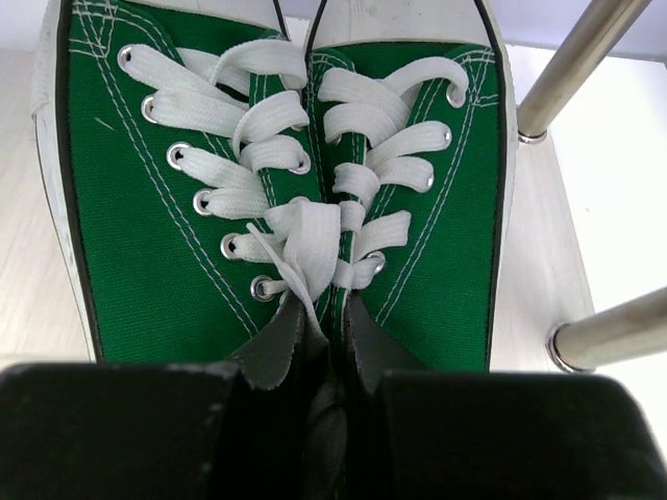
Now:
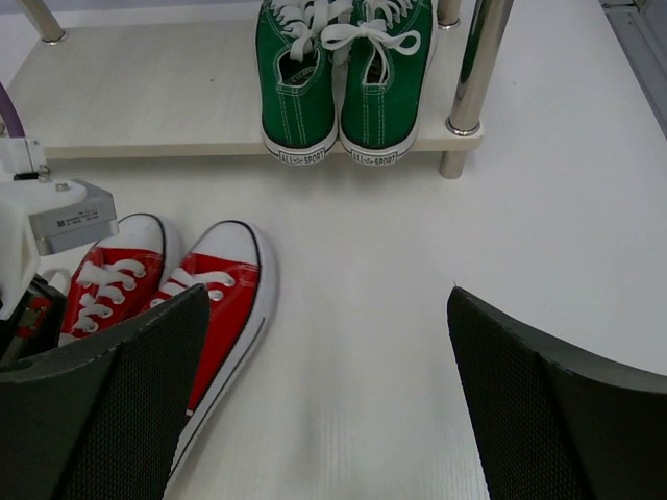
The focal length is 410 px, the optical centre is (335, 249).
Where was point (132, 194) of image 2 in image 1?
out of view
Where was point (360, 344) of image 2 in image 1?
out of view
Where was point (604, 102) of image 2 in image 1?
out of view
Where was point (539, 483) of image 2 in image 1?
on the gripper
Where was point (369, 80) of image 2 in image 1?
hidden
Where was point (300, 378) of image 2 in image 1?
out of view
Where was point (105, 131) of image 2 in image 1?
out of view
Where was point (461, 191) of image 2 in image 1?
hidden
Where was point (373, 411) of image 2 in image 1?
out of view
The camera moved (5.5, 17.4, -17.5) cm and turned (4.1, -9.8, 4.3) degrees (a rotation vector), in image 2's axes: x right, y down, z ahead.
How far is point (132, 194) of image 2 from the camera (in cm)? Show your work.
Match in image 1: out of view, so can't triangulate
Estimated depth ≈ 43.7 cm
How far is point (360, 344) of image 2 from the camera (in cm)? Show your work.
Match in image 1: out of view, so can't triangulate
Estimated depth ≈ 34.0 cm
